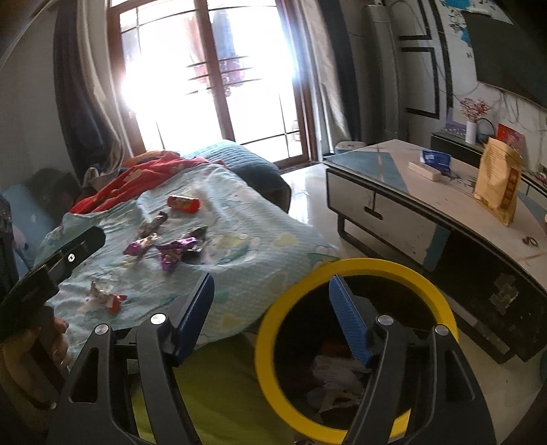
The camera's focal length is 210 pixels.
The depth at the yellow-rimmed black trash bin at 274,308 is 272 mm.
The depth at the surface at 267,217 is 359 mm.
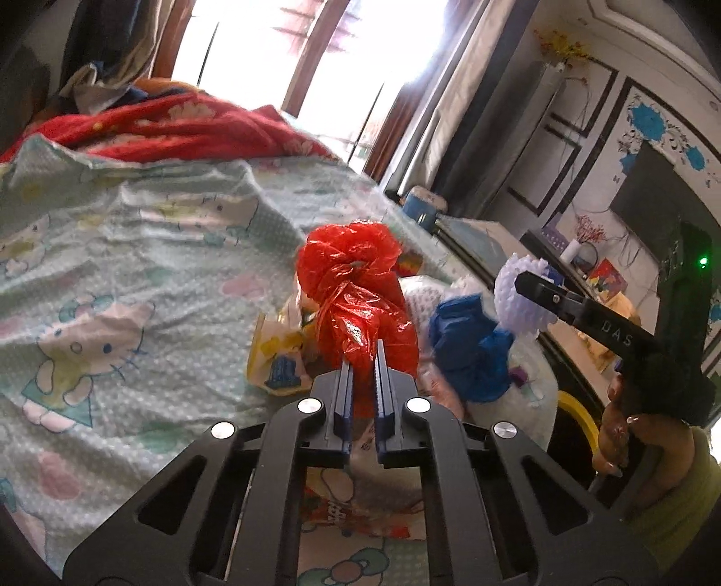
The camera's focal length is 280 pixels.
The depth at the surface at 139,282 is 172 mm.
The depth at the Hello Kitty sheet at 134,252 is 189 mm.
